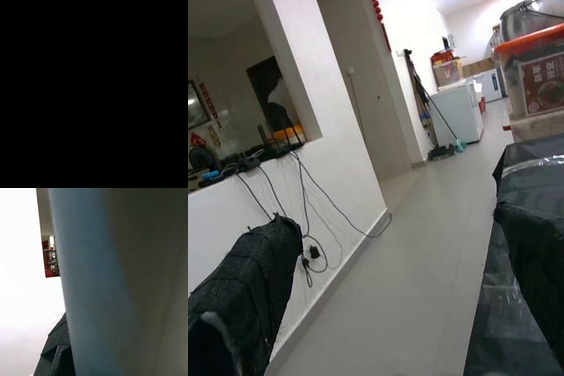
Give the depth of the leg seen at column 133, row 282 relative to the camera. Roughly is fine. Answer: The camera is 52 millimetres from the leg seen at column 133, row 282.
How far does the spot at column 85, row 206 lie from the point of view of this shot? Roughly is fine. Answer: 50 millimetres.
what is distance of the spot at column 69, row 363 to the camera
Roughly is fine. Answer: Close to 67 millimetres.
